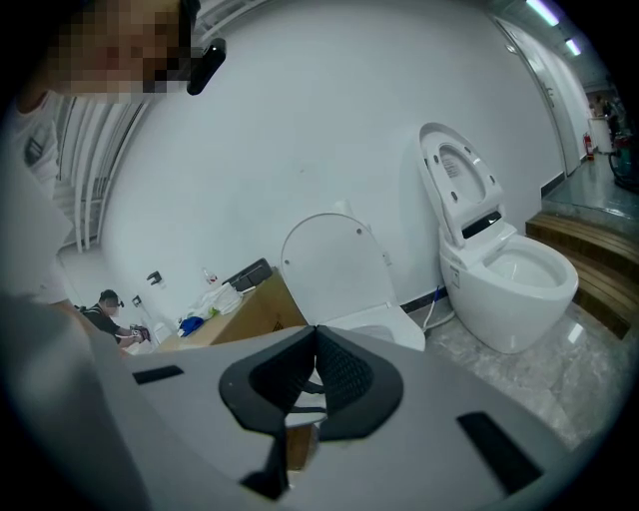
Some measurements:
From the viewpoint of this photo, the point at (212, 140) is 69 cm away.
Out of the point at (373, 171) and the raised lid near (334, 263), closest to the camera is the raised lid near (334, 263).
The estimated depth of the point at (238, 184) from the camera is 76 cm.
The camera sees the point at (293, 165) at a depth of 71 cm.
Between the point at (311, 139) and the point at (374, 262), the one that comes first in depth is the point at (374, 262).
Relative to the camera, the point at (302, 258) sits at a depth of 53 cm.
